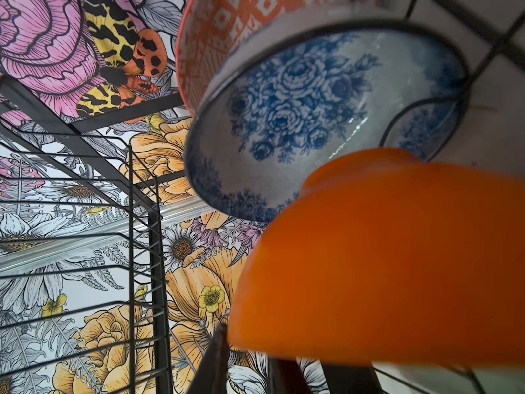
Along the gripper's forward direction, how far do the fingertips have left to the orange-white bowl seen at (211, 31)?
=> 3 inches
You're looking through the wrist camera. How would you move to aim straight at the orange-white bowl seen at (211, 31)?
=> left by 1 inch; up by 4 inches
